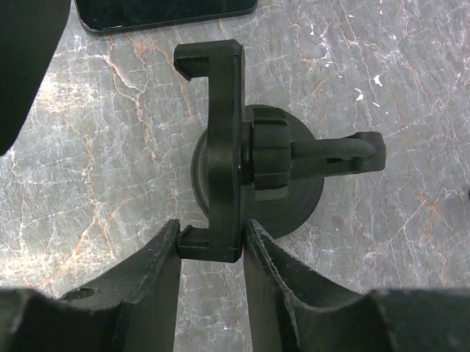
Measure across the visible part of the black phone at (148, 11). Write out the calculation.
Physical span ≈ 13.9 cm
Edge pixels: (78, 11), (251, 11)
Apparent span = 251 - 78 = 173 px
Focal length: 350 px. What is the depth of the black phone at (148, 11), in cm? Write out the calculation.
Distance from the camera = focal length × physical span / apparent span = 350 × 13.9 / 173 = 28.1 cm
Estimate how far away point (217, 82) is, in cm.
11.8
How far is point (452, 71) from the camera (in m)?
0.343
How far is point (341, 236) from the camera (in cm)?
31.5
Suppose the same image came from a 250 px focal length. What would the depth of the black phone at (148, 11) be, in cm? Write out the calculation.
Distance from the camera = focal length × physical span / apparent span = 250 × 13.9 / 173 = 20.1 cm
